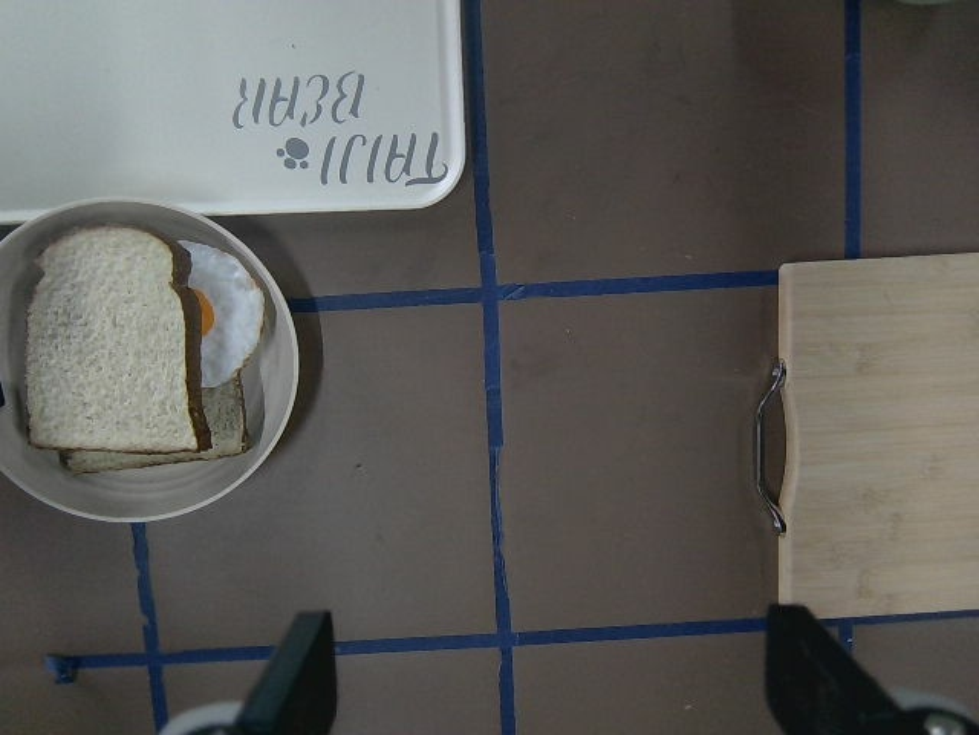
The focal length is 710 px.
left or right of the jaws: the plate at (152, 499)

Pretty sure it's left.

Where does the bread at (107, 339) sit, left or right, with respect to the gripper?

Left, that's it.

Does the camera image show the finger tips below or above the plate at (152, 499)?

In the camera image, the finger tips are below the plate at (152, 499).

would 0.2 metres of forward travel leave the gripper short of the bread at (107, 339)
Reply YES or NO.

YES

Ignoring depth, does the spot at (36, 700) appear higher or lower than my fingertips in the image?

In the image, the spot at (36, 700) appears lower than the fingertips.

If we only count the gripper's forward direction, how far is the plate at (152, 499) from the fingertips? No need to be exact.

About 11 inches, forward only.

